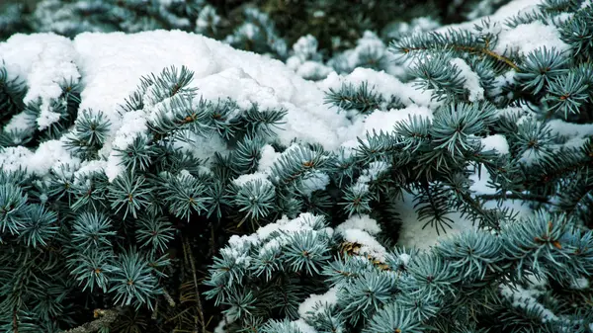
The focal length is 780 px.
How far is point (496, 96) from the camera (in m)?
0.988
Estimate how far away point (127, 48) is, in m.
1.012
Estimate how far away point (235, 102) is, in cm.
89.7
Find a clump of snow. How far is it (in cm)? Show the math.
Pixel: (530, 39)
Endpoints: (497, 42), (559, 36)
Size in the image = √((559 − 497)² + (42 − 36)²) = 62 px
Actual size ≈ 8.0 cm
Depth = focal length × actual size / size in the image = 780 × 8.0 / 62 = 100.6 cm
